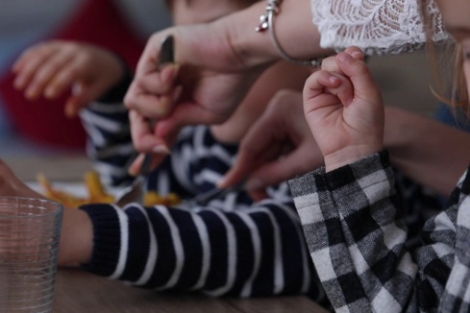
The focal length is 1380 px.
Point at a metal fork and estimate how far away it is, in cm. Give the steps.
Position in the image: (142, 176)
Endpoints: (125, 204), (171, 36)
Span in pixels = √((171 - 125)² + (204 - 36)²) = 174 px
True span ≈ 16.2 cm
Depth = focal length · true span / span in pixels = 1380 · 16.2 / 174 = 128.5 cm
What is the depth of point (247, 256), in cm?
112.1
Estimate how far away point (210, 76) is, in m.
1.303
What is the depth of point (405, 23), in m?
1.069
